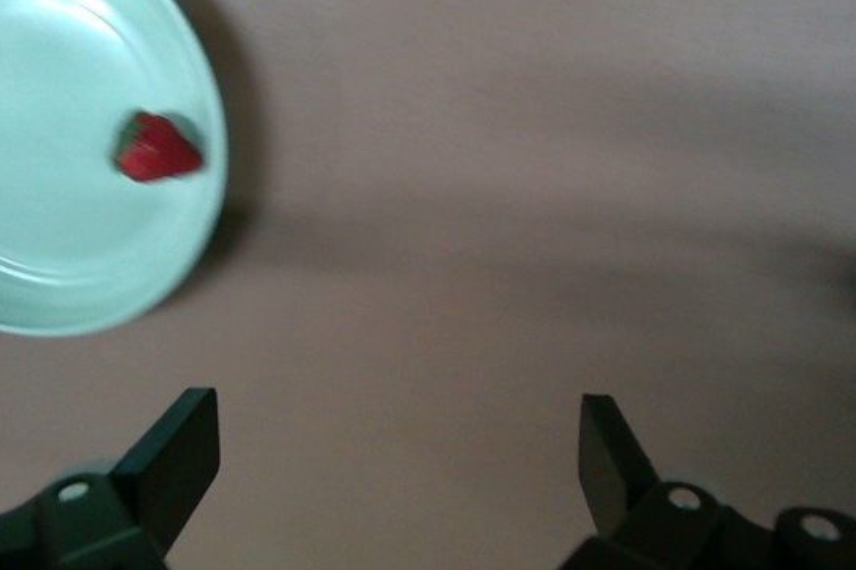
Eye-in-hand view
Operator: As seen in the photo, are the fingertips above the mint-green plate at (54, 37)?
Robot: no
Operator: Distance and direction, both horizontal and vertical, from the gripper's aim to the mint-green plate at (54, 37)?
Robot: 16.2 centimeters to the left, 12.3 centimeters up
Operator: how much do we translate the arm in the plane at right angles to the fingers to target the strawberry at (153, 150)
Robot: 11.2 centimeters to the left, 7.3 centimeters up
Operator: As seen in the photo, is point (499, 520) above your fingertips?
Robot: no
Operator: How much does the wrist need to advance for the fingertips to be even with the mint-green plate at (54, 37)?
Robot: about 12.1 centimeters
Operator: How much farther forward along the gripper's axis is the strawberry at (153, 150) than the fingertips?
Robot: about 10.4 centimeters
